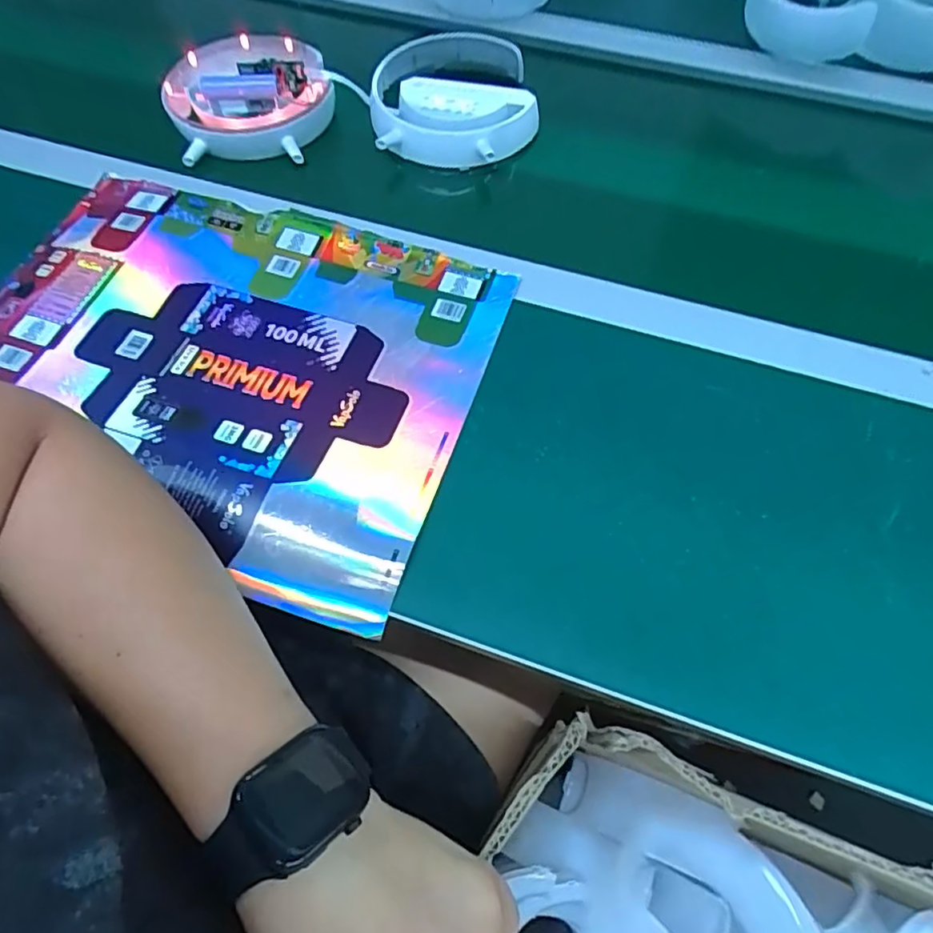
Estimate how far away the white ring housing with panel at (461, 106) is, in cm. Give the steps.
Edge pixels: (367, 102), (538, 102)
Actual size ≈ 16.1 cm
Apparent size = 538 - 367 = 171 px
Focal length ≈ 580 px
Depth = focal length · actual size / apparent size = 580 · 16.1 / 171 = 54.6 cm
